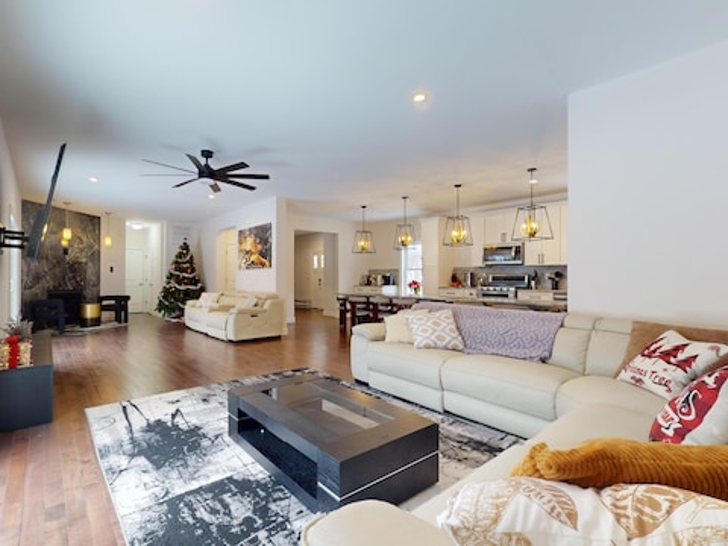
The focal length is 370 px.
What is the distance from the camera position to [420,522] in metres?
0.84

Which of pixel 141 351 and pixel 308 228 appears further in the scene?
pixel 308 228

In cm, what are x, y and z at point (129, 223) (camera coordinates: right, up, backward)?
(-658, 138, -956)

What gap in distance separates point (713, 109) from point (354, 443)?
3.36 metres

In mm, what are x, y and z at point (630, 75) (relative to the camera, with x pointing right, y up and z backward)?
(2046, 1556, -3227)

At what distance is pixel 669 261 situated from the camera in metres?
3.14

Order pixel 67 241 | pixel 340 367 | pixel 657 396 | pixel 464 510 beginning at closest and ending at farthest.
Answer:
1. pixel 464 510
2. pixel 657 396
3. pixel 340 367
4. pixel 67 241

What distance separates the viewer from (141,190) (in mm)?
6082

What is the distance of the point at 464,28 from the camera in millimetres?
2430

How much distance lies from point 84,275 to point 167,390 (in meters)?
6.37

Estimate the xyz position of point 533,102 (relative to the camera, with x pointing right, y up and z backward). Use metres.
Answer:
(1.48, 1.54, -3.57)

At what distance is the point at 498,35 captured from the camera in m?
2.54

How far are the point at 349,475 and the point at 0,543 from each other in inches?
59.9

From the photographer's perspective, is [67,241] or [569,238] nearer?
[569,238]

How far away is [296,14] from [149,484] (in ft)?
9.20

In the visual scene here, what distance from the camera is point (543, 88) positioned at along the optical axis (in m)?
3.33

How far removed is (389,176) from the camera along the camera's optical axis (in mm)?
5879

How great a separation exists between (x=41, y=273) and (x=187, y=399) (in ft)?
21.1

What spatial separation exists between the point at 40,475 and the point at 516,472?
2.50 meters

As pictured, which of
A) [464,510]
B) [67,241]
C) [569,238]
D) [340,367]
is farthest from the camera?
[67,241]

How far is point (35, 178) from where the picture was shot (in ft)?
17.0

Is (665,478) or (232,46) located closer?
(665,478)

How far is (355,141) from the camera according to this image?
434 centimetres
